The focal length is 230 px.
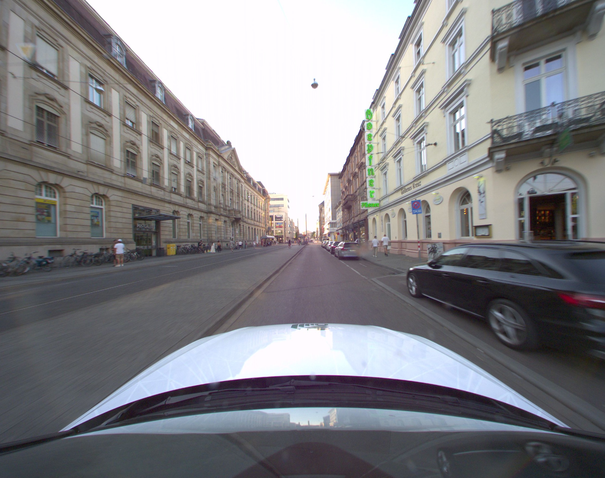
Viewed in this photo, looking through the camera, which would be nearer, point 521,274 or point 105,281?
point 521,274

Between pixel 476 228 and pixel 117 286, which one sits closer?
pixel 117 286

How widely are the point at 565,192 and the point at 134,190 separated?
2915 centimetres

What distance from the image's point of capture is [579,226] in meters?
7.91

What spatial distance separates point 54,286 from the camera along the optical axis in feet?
27.5

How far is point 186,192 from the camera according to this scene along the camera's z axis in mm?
30747

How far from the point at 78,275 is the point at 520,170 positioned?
1918 cm

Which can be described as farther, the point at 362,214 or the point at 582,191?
the point at 362,214

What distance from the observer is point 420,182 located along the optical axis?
15018 millimetres

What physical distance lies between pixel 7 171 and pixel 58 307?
14.1m

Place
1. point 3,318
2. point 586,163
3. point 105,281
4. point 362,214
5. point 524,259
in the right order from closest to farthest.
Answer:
1. point 524,259
2. point 3,318
3. point 586,163
4. point 105,281
5. point 362,214

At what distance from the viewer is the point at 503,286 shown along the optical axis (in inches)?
125

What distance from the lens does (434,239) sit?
1338cm

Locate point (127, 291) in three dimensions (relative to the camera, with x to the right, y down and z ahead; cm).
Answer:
(-554, 165, 701)

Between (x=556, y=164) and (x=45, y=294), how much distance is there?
17438mm

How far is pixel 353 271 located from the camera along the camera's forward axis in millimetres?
11287

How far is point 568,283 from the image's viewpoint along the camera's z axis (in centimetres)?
252

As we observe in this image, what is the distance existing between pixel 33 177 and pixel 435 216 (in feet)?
79.8

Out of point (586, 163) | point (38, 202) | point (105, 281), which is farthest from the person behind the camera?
point (38, 202)

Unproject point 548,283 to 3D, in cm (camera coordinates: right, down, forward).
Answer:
(281, 53, 263)

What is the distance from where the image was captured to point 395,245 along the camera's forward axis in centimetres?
1965

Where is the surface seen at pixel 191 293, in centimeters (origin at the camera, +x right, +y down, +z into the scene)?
(-308, 148, 608)

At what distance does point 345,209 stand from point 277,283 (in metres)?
41.5
